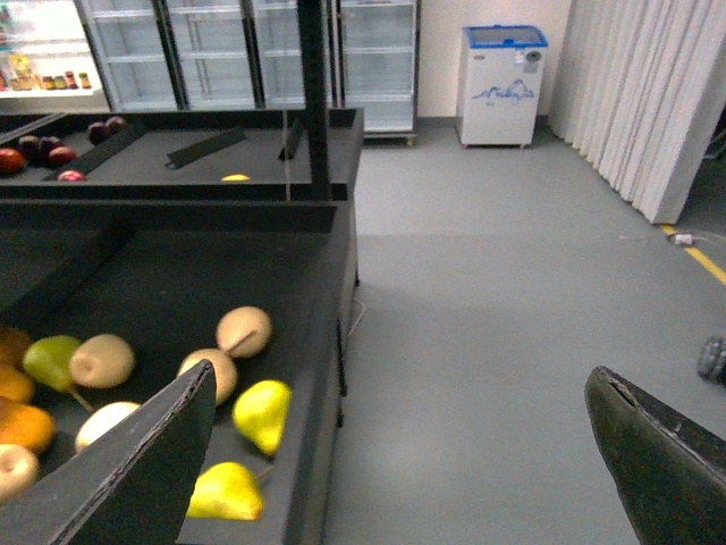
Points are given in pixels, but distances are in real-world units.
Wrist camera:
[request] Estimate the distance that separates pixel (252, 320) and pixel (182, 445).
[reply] 24 in
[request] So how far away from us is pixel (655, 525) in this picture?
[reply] 3 in
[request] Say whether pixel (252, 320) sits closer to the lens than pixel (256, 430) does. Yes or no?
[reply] No
